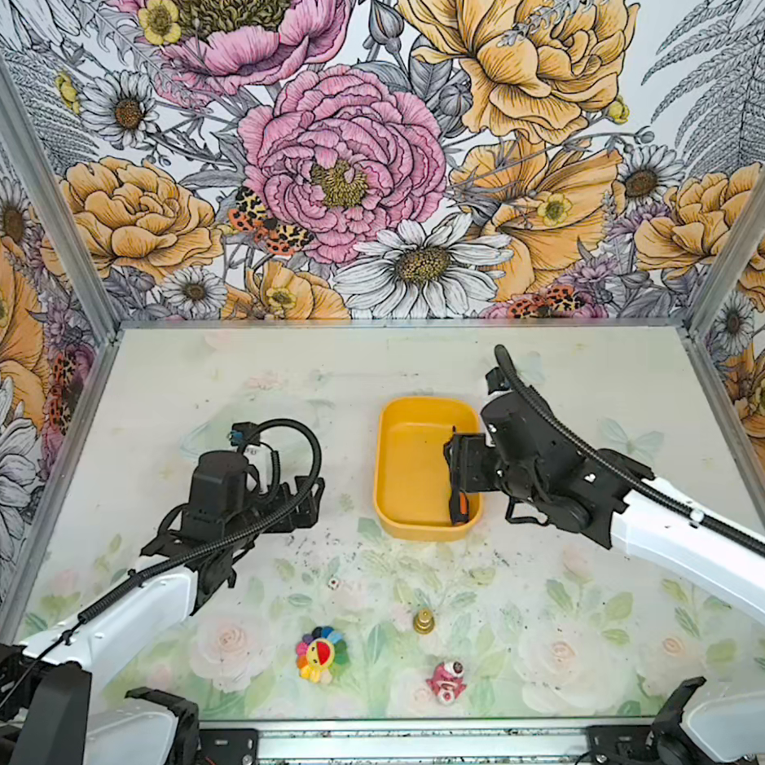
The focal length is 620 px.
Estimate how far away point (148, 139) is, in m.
0.981
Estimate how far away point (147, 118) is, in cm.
95.4
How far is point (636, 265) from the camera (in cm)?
118.3
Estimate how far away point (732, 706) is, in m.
0.585
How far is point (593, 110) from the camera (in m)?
0.952
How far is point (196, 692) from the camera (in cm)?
81.0
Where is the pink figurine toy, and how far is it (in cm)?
(447, 684), 77.4 cm
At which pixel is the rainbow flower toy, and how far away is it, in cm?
(322, 653), 82.5 cm
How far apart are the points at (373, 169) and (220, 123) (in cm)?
25.0
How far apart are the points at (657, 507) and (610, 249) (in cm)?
73.9
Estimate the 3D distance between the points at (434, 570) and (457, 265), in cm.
57.1
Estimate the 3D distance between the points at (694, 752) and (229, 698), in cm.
54.9
